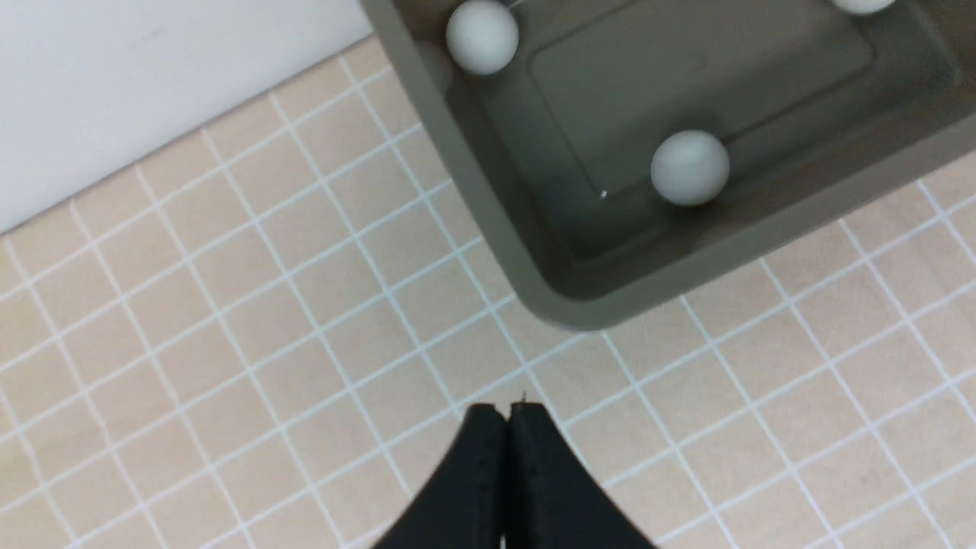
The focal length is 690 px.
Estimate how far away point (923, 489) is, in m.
0.365
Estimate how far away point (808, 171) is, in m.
0.368
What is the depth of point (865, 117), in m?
0.384
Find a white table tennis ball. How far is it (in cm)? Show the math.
Location: (689, 162)
Edge pixels: (651, 168), (729, 168)
Span in the image = 729 - 651 = 78 px
Actual span ~ 4.1 cm
Depth = focal length * actual span / span in the image = 690 * 4.1 / 78 = 36.3 cm
